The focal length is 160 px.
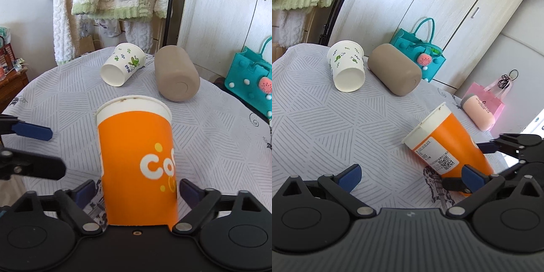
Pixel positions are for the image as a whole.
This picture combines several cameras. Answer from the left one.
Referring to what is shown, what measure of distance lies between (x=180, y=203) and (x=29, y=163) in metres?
0.158

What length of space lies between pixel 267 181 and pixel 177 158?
0.173m

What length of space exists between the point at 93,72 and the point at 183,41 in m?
0.670

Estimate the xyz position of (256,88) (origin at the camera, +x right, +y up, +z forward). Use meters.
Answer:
(0.510, 0.211, 0.498)

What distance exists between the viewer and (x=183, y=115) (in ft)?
0.830

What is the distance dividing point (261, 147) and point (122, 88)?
0.957 ft

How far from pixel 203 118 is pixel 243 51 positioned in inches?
22.83

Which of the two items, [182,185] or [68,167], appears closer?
[182,185]

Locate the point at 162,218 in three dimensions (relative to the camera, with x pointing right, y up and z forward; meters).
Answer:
(0.019, -0.058, 0.098)

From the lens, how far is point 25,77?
2.541 feet

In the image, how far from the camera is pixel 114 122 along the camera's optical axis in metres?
0.129

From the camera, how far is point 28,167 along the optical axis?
0.089m

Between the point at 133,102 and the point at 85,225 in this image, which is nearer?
the point at 85,225

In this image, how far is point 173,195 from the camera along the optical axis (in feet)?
0.365

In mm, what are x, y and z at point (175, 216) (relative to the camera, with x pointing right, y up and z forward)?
(31, -62, 107)

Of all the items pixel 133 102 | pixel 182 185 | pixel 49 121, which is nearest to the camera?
pixel 182 185

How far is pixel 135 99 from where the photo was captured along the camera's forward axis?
13.7 centimetres

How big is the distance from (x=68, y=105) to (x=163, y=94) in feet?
0.545

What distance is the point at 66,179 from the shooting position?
17.2cm

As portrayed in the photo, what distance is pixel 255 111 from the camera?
0.562 m

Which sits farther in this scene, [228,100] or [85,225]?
[228,100]

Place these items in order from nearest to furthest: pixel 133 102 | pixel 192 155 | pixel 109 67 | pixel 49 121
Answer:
pixel 133 102 < pixel 192 155 < pixel 49 121 < pixel 109 67

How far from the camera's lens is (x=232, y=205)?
7.0cm
